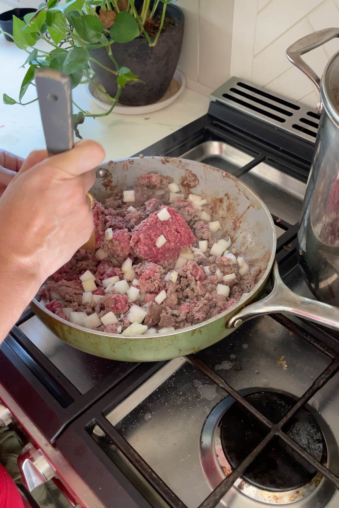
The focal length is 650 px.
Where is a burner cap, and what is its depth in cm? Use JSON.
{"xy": [277, 452], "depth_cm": 66.3}
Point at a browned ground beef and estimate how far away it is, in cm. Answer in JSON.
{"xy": [149, 274], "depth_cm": 75.1}
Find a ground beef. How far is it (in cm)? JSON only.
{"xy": [157, 230], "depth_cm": 77.8}
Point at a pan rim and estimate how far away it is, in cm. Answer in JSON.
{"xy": [210, 320], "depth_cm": 64.1}
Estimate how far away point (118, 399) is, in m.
0.683
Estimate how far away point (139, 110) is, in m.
1.038
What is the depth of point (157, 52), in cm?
94.5
